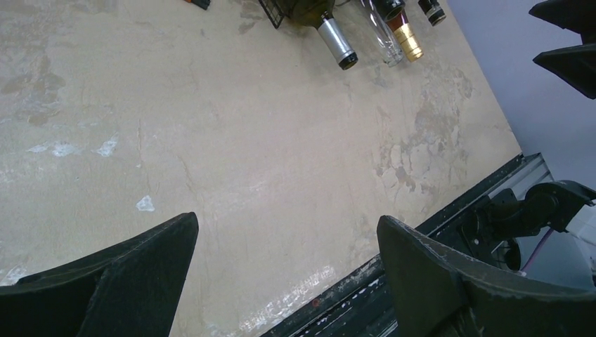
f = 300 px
Where does the bottle near column 313, row 17 sit laterally compared with the fingertips? Reply in plain English. Roughly 24 millimetres right for the bottle near column 313, row 17.
Give the along-axis distance from the fingertip plane to the bottle near column 313, row 17. Reply in plain English. Estimated 364 millimetres.
